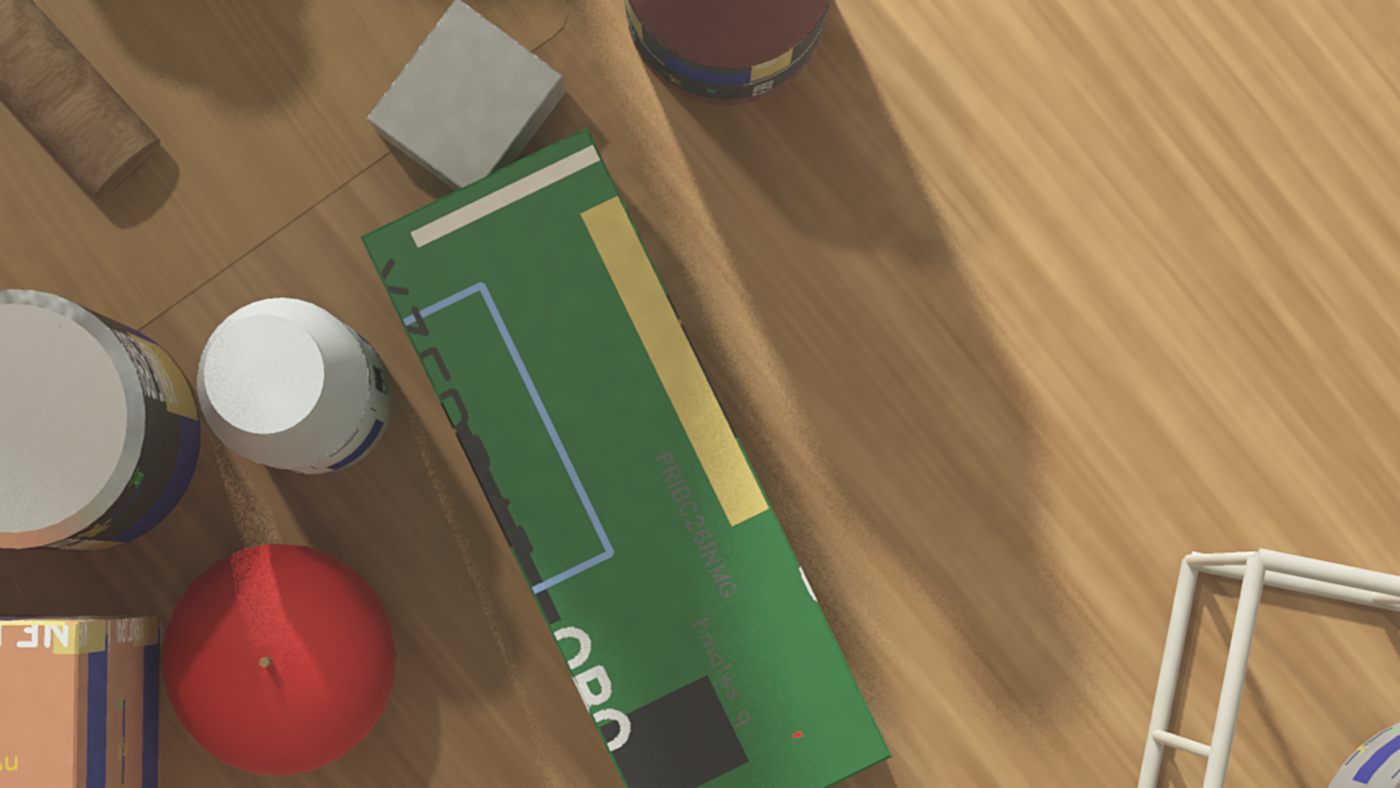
From the camera, how far is the block at pixel (467, 99) (metres)?
1.090 meters.

How far does the camera sit from the spot at pixel (829, 498) (metres)?
1.120 meters.

What depth does the camera see the spot at pixel (801, 92) at (metres)?
1.126 meters.

